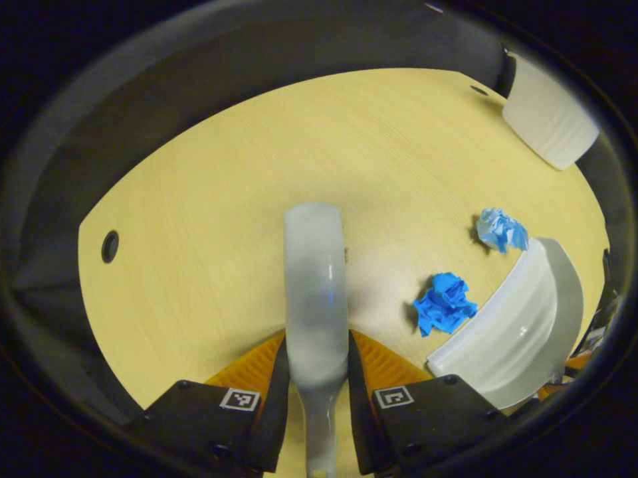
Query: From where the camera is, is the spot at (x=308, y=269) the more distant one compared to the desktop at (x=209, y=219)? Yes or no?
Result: No.
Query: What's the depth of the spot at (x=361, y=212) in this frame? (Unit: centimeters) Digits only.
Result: 20.5
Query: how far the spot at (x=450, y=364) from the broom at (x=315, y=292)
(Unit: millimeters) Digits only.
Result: 175
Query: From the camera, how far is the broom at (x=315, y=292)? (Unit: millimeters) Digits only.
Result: 121
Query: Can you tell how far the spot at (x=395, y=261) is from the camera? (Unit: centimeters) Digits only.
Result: 18.7
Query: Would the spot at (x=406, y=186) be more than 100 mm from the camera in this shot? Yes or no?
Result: Yes.
